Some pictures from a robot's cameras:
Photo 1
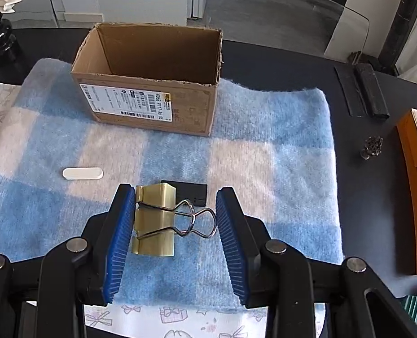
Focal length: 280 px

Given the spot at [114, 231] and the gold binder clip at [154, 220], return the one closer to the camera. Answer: The spot at [114, 231]
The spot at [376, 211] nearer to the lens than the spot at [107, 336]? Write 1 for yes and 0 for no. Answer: 0
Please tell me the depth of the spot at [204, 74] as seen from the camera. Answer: 43.7 cm
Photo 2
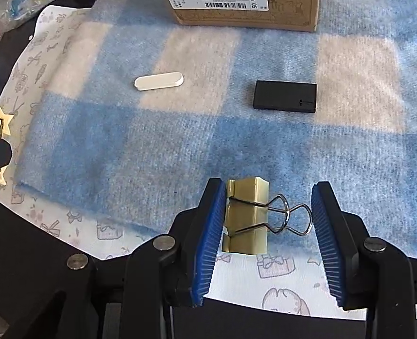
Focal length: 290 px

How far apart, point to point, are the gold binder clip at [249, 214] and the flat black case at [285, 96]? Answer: 20.4 cm
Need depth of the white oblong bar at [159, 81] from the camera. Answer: 33.1 cm
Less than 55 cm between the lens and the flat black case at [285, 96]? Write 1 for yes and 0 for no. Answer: 1
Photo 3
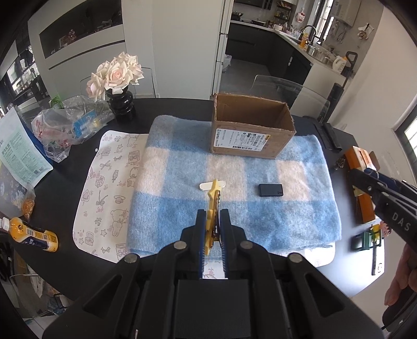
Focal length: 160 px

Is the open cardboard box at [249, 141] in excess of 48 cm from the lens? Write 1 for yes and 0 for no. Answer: 0
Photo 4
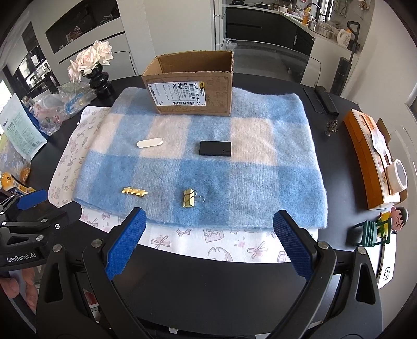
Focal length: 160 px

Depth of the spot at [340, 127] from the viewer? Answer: 30.7 cm
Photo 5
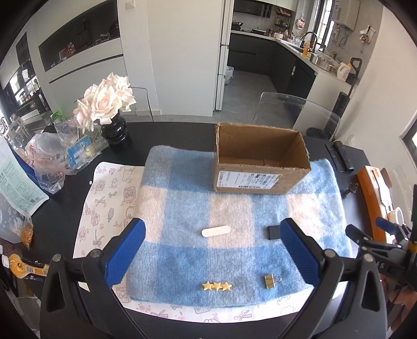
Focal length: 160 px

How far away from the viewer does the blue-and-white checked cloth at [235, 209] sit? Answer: 35.3 cm
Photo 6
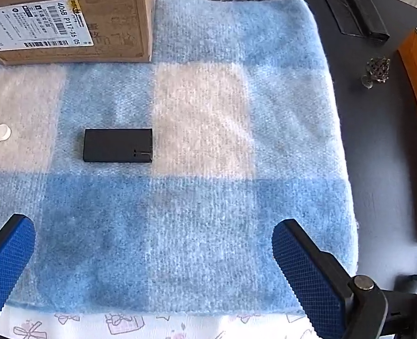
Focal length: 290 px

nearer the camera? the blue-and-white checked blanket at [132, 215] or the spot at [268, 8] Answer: The blue-and-white checked blanket at [132, 215]
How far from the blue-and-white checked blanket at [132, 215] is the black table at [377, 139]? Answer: 32.1 cm
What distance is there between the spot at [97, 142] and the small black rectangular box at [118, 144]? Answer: 2.1 cm
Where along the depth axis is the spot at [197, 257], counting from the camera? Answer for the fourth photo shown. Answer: 20.4 cm
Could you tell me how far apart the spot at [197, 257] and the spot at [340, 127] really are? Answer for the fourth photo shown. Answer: 45.5 cm
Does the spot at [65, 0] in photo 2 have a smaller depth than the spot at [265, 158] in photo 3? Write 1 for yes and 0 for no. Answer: 0
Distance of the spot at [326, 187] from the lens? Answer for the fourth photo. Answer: 24.0 cm
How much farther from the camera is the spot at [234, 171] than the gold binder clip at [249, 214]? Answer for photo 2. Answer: 16.0 cm
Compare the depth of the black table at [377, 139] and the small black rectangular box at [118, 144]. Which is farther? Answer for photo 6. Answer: The black table
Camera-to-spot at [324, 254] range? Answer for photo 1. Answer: 36.8 cm
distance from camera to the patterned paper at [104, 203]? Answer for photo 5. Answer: 35.6 cm
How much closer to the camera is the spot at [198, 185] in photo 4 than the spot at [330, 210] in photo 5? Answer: 10.8 cm
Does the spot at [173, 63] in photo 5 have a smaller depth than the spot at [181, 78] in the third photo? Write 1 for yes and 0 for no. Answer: 1
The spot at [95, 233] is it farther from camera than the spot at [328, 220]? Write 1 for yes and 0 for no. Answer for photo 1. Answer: 0
